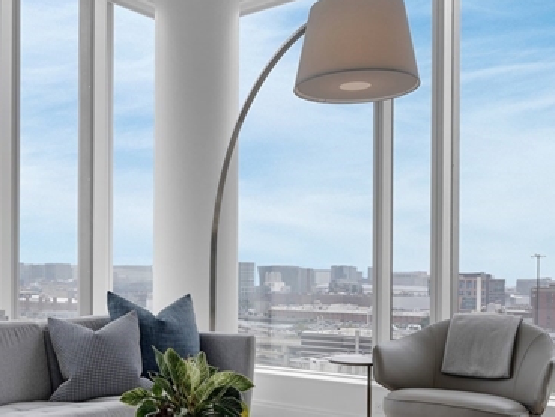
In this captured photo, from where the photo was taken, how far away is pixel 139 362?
3.58 meters

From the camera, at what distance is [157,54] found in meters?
5.07

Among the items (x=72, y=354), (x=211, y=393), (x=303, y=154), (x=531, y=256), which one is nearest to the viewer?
(x=211, y=393)

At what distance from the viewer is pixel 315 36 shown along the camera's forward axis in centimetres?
322

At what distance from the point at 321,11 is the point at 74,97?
7.72 ft

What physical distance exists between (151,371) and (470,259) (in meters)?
2.14

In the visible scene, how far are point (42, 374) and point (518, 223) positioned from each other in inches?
112

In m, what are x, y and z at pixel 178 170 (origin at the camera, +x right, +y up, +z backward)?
(-0.67, 0.24, -4.90)

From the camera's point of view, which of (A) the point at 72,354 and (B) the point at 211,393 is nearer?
(B) the point at 211,393

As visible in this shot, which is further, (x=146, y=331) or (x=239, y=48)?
(x=239, y=48)

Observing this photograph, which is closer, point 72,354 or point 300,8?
point 72,354

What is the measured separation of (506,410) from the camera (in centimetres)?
350

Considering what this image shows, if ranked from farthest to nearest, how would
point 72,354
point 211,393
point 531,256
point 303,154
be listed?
1. point 303,154
2. point 531,256
3. point 72,354
4. point 211,393

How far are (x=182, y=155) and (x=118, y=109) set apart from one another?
76 cm

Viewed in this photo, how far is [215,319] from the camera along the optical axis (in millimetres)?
4737

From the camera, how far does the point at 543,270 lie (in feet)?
14.8

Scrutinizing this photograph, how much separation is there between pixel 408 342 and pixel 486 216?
3.35ft

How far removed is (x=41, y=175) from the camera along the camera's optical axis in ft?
15.6

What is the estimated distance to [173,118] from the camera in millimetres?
4955

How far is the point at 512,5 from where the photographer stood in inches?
190

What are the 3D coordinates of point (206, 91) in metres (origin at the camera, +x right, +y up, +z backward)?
(-0.48, 0.75, -4.96)

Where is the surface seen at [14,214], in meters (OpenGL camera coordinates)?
(-1.64, -0.03, -4.46)

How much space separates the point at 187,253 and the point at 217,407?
2.94 m
